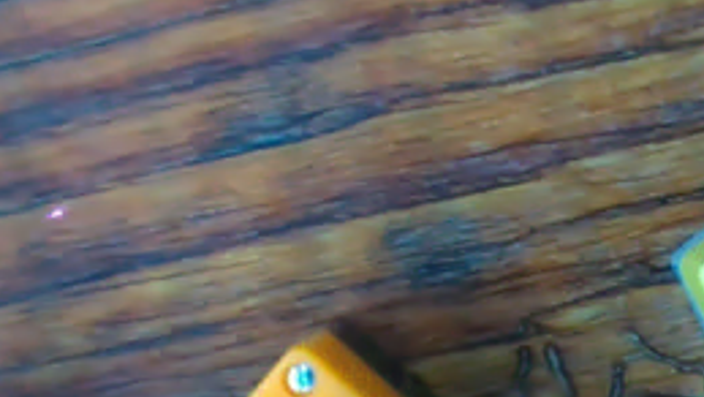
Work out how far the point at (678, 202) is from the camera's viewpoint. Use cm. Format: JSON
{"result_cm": 35.2}

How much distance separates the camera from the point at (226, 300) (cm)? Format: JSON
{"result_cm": 37.2}

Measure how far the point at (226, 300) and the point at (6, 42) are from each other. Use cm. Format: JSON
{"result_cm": 10.2}

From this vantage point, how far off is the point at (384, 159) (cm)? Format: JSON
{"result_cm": 36.5}

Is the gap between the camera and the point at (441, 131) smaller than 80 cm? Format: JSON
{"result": true}

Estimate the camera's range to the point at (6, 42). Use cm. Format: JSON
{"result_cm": 38.3}

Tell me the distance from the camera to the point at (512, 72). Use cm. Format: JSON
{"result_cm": 35.9}

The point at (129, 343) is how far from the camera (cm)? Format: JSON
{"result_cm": 37.7}

